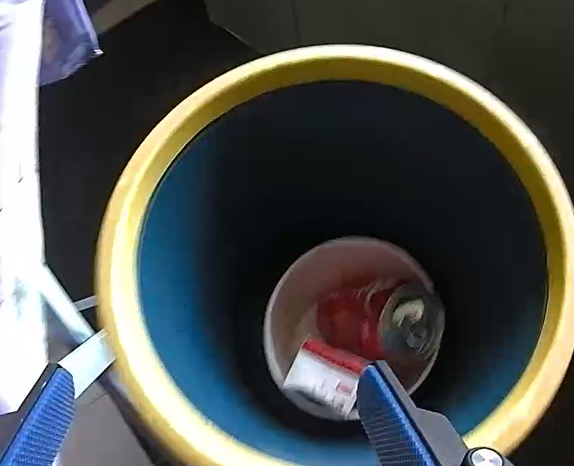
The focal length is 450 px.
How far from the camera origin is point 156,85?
3.743ft

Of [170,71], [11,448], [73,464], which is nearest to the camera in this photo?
[11,448]

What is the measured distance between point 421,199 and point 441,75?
0.301 ft

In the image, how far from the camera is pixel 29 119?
0.18 m

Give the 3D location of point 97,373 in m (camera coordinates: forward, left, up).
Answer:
(0.369, 0.172, -0.130)

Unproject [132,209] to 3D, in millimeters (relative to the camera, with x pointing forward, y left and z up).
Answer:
(208, 75, 12)

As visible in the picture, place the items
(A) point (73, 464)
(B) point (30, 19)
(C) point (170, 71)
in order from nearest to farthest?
(B) point (30, 19) < (A) point (73, 464) < (C) point (170, 71)

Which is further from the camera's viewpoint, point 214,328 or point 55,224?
point 55,224

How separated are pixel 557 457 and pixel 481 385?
0.74 meters

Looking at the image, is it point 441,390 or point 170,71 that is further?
point 170,71

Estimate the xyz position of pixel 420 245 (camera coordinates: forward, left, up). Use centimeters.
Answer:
(32.0, -9.9, -0.9)

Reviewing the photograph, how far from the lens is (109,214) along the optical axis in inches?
8.07

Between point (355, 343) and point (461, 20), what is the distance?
427mm

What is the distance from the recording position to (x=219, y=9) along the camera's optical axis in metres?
1.06

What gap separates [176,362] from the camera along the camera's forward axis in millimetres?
203

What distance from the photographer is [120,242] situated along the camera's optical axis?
0.20 metres

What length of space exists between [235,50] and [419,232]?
39.09 inches

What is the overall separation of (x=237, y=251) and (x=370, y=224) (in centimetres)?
10.3

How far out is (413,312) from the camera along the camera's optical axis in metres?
0.30

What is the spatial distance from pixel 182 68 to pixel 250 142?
1010mm

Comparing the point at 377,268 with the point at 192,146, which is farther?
the point at 377,268

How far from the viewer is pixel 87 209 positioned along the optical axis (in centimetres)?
100.1

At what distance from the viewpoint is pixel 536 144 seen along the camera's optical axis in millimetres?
203
